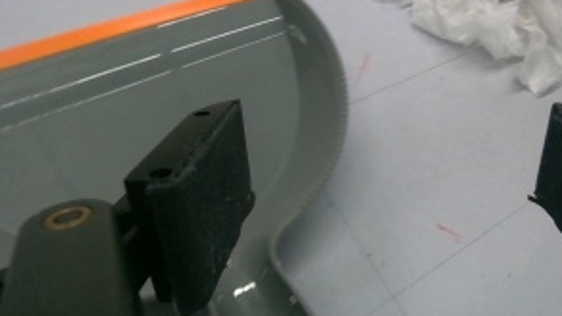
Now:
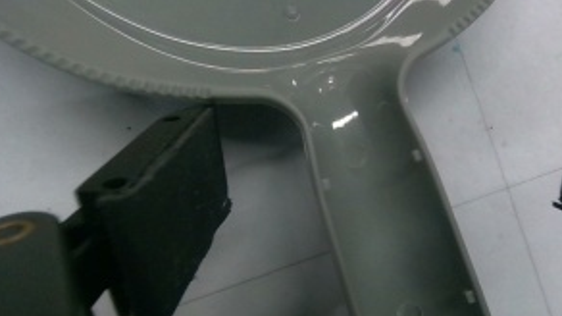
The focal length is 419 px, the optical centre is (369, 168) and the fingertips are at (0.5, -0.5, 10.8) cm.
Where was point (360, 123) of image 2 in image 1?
[259, 285]
